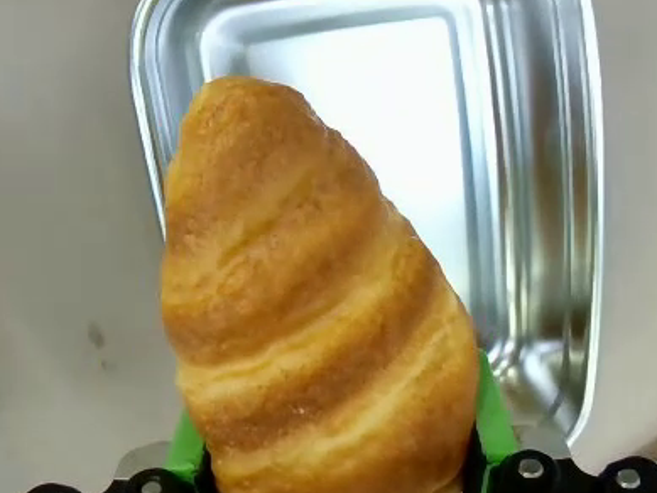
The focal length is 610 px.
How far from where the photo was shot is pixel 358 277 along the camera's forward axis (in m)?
0.106

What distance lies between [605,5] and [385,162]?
0.109m

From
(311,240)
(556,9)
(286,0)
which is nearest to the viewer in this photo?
(311,240)

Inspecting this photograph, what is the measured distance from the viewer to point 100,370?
0.236 metres

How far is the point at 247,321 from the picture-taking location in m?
0.102

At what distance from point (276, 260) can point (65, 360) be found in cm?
17.1

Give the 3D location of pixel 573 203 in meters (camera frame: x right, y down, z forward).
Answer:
(0.078, -0.013, 0.184)

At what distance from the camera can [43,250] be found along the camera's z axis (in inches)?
8.52

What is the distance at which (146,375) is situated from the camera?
0.239 metres

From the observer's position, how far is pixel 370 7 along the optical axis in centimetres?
19.5

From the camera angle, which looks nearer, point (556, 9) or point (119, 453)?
point (556, 9)

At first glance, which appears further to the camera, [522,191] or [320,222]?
[522,191]

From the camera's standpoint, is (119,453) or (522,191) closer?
(522,191)

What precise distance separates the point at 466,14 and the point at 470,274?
9.8cm

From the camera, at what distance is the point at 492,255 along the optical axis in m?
0.232

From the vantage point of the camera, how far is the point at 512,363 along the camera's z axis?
0.242 m

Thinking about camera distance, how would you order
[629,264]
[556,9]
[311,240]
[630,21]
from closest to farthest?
[311,240]
[556,9]
[630,21]
[629,264]

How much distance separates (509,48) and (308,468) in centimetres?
15.9

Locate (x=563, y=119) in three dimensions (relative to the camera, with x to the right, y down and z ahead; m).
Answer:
(0.071, -0.038, 0.173)

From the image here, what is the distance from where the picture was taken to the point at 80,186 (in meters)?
0.210

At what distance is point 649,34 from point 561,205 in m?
0.095

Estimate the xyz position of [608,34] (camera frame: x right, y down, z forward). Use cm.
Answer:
(11.1, -8.2, 21.5)

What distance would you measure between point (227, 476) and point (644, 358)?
23.4cm
